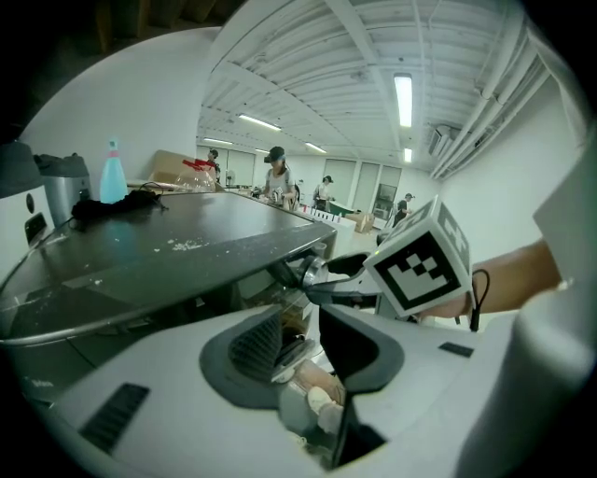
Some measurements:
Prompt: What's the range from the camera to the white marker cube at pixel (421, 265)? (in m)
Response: About 0.078 meters

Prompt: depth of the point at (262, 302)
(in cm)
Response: About 15.2 centimeters

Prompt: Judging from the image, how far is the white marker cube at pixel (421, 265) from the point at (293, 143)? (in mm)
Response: About 6125 millimeters

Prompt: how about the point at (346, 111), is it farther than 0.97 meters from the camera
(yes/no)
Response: Yes

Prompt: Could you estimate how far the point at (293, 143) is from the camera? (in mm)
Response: About 4956 millimeters

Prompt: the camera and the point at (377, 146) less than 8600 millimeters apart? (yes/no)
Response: Yes

